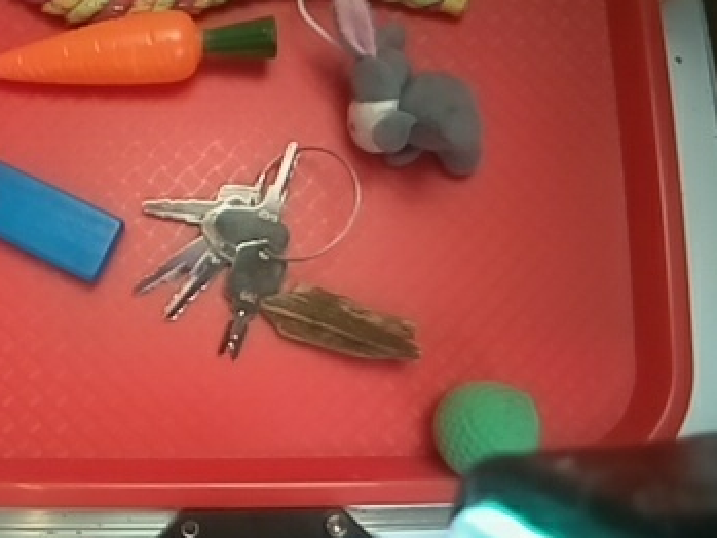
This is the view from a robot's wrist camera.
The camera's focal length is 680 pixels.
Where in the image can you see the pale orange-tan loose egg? Can't see any pale orange-tan loose egg.
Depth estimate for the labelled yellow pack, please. No labelled yellow pack in view.
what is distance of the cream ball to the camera Not in frame.
